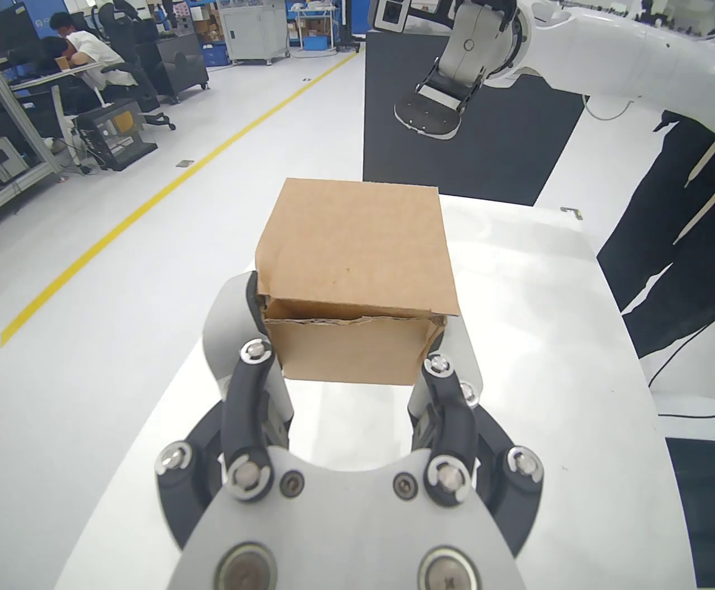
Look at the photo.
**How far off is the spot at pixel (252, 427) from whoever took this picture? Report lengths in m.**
I'd say 0.07 m.

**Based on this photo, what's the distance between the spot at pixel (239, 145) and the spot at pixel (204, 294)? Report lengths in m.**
Roughly 1.76 m in a straight line.

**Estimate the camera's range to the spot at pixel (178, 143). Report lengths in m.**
Its depth is about 2.46 m.

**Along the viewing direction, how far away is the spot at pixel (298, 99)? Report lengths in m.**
Somewhere near 3.22 m.

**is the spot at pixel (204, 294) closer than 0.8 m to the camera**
No

